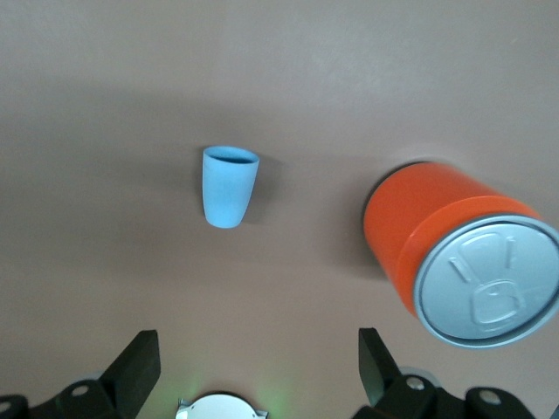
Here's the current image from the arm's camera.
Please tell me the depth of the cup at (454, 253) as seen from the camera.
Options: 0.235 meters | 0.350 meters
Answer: 0.350 meters
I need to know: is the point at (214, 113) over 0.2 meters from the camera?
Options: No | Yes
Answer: Yes
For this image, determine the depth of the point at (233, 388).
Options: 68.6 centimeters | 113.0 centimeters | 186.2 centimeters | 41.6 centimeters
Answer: 68.6 centimeters
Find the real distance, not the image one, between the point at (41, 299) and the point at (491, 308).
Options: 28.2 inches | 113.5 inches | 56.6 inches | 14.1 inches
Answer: 28.2 inches
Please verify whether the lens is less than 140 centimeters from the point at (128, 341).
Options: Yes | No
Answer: Yes
